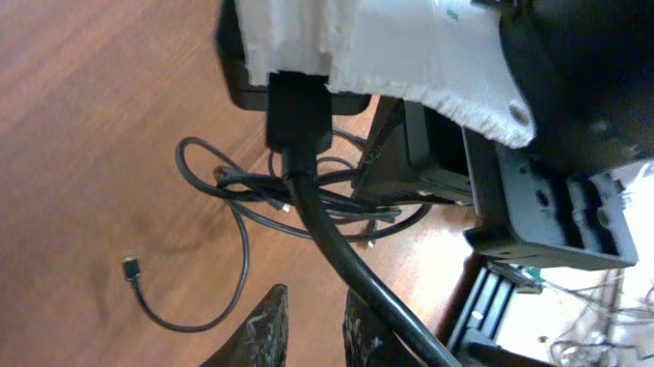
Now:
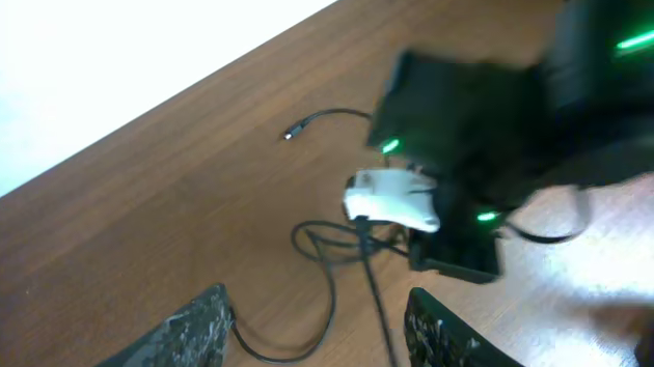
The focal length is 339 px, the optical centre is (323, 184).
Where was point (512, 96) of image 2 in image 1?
moved
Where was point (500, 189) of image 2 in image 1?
moved
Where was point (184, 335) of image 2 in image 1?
on the gripper
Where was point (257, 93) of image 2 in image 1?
[30, 51]
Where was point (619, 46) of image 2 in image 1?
moved
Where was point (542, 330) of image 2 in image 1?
[403, 240]
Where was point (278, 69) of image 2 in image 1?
[53, 13]
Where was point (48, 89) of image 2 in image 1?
out of view
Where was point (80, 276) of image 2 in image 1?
out of view
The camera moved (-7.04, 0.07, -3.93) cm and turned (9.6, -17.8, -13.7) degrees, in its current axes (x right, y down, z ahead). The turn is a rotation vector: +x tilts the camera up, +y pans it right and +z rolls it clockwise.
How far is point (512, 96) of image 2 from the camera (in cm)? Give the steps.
Match in image 1: it moved, so can't triangulate
Estimated depth ~ 18.9 cm
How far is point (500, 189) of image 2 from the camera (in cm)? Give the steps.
Match in image 1: it moved, so can't triangulate
Estimated depth ~ 21.6 cm
